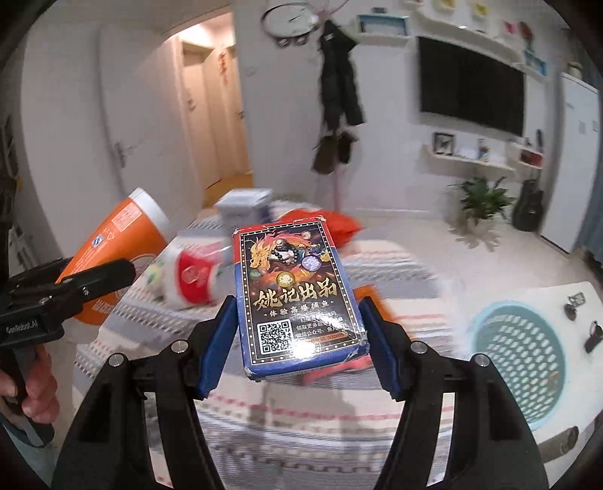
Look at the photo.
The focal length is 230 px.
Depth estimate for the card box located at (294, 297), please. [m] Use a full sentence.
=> In this image, the depth of the card box located at (294, 297) is roughly 0.109 m.
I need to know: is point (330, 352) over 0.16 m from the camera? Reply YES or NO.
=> NO.
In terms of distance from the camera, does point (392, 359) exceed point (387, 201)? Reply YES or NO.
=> NO.
